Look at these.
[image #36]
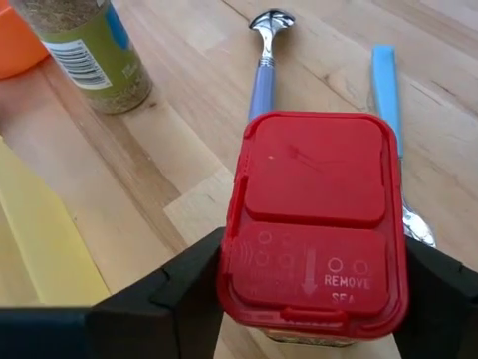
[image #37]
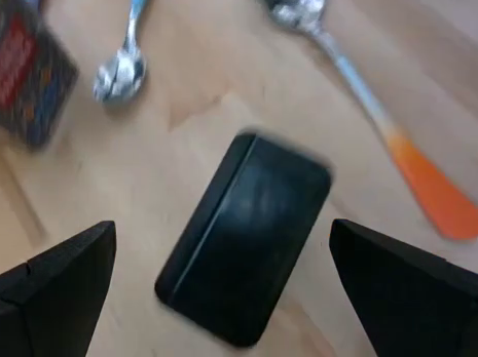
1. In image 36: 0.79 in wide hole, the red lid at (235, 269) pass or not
no
